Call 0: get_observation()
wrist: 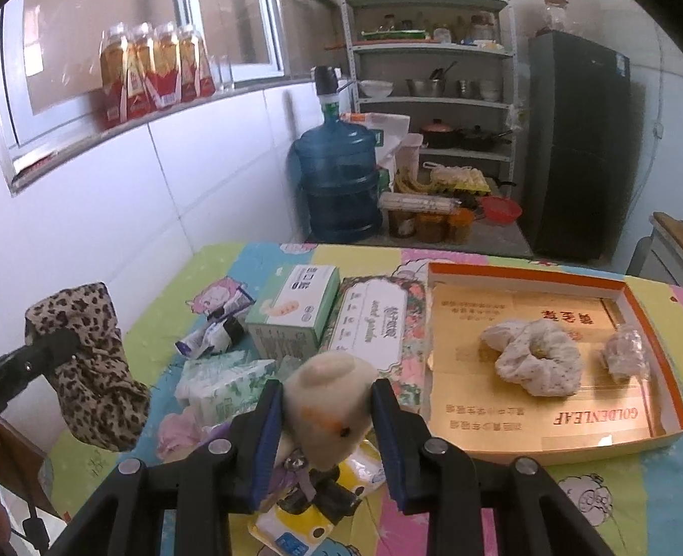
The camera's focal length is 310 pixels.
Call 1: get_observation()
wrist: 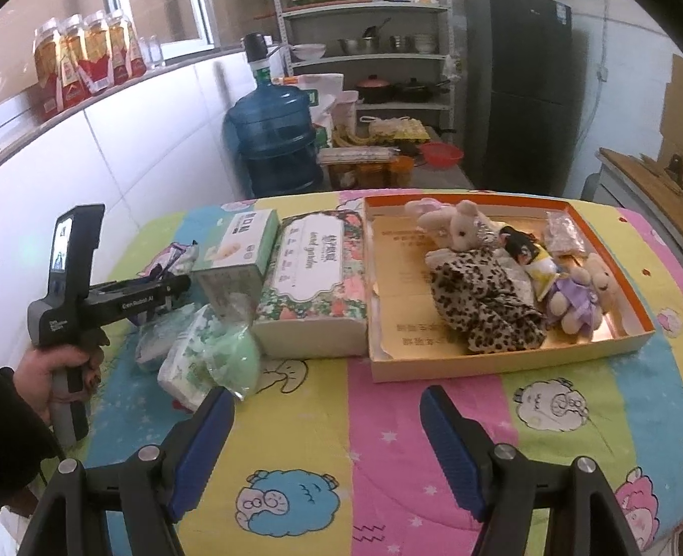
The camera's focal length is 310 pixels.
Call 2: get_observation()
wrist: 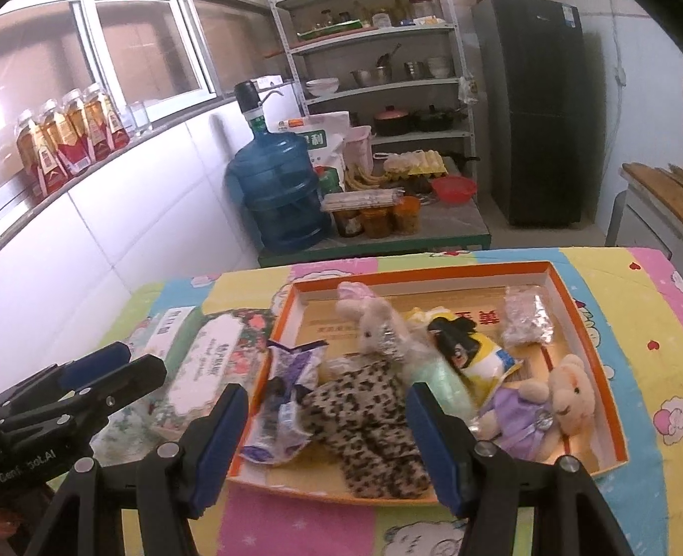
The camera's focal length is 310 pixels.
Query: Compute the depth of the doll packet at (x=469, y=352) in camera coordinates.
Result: 223 millimeters
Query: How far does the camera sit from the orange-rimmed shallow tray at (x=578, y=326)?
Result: 220 millimeters
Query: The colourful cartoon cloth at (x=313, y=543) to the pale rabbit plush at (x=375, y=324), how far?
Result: 175 millimeters
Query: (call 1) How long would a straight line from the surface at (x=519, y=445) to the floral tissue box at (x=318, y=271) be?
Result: 207 millimeters
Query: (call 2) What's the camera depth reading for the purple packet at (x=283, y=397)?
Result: 230 millimeters
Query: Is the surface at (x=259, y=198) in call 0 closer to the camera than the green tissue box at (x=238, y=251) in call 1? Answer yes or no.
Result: no
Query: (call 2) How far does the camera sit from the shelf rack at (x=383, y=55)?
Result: 1672 millimeters
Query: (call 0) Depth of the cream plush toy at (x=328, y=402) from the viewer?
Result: 104 millimeters
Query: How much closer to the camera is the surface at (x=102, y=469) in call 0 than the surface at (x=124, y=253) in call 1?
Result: 234 millimeters
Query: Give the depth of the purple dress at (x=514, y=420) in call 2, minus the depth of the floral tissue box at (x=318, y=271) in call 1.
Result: -71 millimeters
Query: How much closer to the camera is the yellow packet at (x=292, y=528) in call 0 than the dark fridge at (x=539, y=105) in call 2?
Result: 1116 millimeters
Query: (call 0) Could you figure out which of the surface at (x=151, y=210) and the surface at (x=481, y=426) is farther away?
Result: the surface at (x=151, y=210)
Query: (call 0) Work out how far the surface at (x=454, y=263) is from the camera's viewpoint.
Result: 350 millimeters
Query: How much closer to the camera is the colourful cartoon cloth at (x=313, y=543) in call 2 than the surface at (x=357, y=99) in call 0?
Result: 1527 millimeters
